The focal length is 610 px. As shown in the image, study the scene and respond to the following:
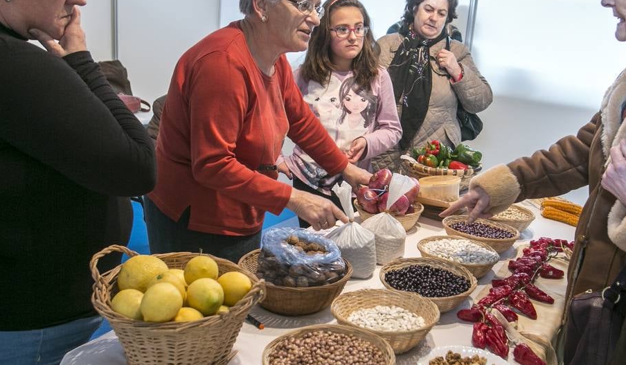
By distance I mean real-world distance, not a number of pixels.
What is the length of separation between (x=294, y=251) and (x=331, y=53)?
5.36ft

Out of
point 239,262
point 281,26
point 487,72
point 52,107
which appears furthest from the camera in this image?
point 487,72

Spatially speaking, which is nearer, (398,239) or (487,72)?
(398,239)

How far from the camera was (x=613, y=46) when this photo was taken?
452cm

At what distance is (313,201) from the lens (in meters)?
1.87

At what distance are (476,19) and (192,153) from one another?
12.8ft

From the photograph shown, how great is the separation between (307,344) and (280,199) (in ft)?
1.95

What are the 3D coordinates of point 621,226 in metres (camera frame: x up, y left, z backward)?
(-0.11, -0.75, -1.41)

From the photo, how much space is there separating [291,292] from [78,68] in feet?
2.43

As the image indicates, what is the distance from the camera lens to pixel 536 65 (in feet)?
15.9

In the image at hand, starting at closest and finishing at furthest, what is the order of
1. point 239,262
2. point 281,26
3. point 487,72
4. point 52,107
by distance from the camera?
point 52,107 < point 239,262 < point 281,26 < point 487,72

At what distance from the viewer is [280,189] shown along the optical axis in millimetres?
1849

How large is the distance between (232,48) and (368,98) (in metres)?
1.32

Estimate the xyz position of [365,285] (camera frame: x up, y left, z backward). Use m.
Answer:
(-0.31, -0.16, -1.79)

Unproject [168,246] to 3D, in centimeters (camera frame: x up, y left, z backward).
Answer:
(-21, 48, -209)

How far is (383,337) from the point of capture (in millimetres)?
1401

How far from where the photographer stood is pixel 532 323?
1.69 m

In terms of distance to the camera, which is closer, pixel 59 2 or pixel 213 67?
pixel 59 2

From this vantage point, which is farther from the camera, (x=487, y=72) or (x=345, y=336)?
(x=487, y=72)

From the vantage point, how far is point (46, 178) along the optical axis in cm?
140

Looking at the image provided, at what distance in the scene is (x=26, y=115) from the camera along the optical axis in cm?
128

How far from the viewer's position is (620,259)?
5.09 feet

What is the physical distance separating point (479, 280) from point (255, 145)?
84cm
